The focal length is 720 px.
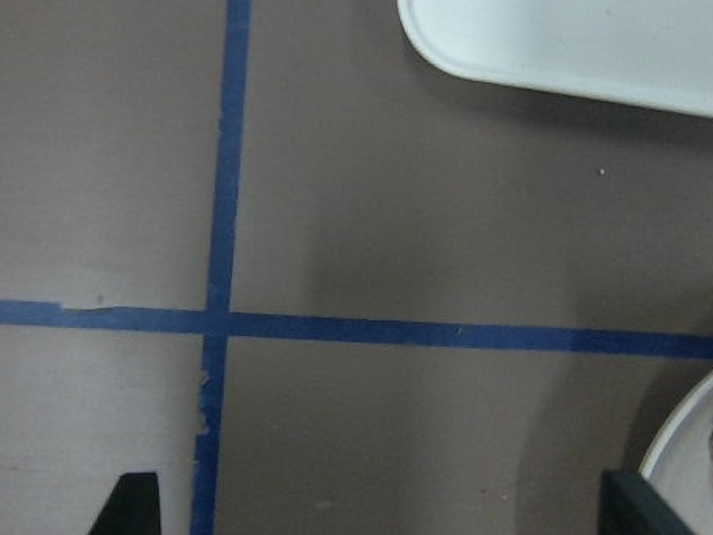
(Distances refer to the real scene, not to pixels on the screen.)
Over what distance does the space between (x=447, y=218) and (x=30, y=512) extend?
211mm

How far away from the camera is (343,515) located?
30.9 cm

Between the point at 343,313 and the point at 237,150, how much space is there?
0.080 m

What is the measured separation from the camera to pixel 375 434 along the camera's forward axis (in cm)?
30.6

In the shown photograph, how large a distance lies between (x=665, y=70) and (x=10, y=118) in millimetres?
266

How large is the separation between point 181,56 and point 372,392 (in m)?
0.158

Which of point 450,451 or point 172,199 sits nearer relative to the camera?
point 172,199

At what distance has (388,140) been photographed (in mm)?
293

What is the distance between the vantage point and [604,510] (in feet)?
0.487

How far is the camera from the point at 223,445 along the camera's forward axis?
0.301 m

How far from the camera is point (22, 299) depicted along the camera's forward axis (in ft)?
0.943

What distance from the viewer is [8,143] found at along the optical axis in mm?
280

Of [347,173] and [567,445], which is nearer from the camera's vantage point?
[347,173]

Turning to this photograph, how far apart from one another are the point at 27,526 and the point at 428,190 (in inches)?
8.53

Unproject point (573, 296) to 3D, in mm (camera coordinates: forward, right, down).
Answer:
(307, 90, 12)

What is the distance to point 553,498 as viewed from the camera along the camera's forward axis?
1.036ft

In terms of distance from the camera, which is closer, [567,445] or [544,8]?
[544,8]

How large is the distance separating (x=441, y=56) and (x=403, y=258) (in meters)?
0.082

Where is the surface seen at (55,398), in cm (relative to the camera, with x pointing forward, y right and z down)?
(29.3, -12.4, 5.4)

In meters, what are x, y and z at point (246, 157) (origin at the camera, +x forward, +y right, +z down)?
(0.289, -0.045, -0.045)

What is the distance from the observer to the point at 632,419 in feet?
1.034
